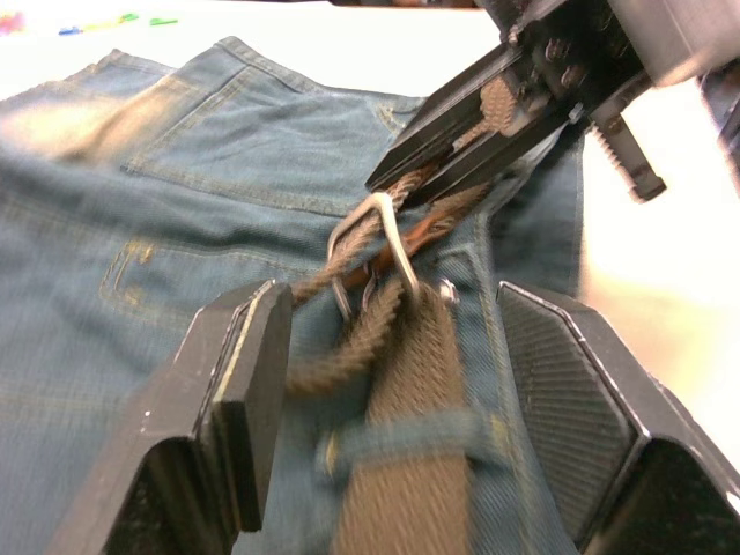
Question: Tell me the distance between the camera and the braided belt @ (404, 405).
Answer: Approximately 5.2 inches.

Question: the depth at pixel (285, 268)?
Answer: Approximately 7.8 inches.

Question: Is distance camera to pixel (545, 119) smaller than 4 inches?
Answer: No.

